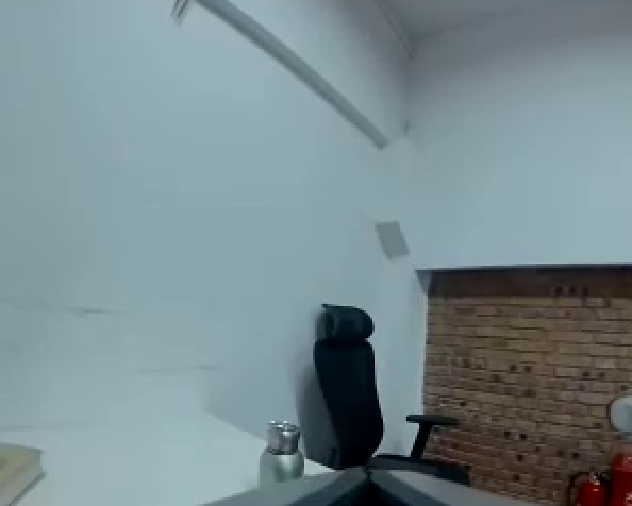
[request] The spot at pixel (367,137) is further than the cup at (281,451) by how much? A rough figure will do. Reply in plain English.
[reply] The range offset of the spot at pixel (367,137) beyond the cup at (281,451) is 1383 millimetres.
[request] Depth to the spot at pixel (179,211), please. A rough figure will do. Reply in plain English.
[reply] In this image, the depth of the spot at pixel (179,211) is roughly 983 millimetres.
[request] Check whether the spot at pixel (107,290) lies at a greater depth than the spot at pixel (622,383). True or false?
[reply] False.
[request] What's the z-distance of the spot at pixel (547,468) from the camera? A rough figure will do. Reply in plain English.
[reply] The spot at pixel (547,468) lies at roughly 1146 millimetres from the camera.
[request] Quick one: depth of the spot at pixel (630,237)? A rough figure will do. Reply in plain English.
[reply] From the lens, the spot at pixel (630,237) is about 1081 millimetres away.
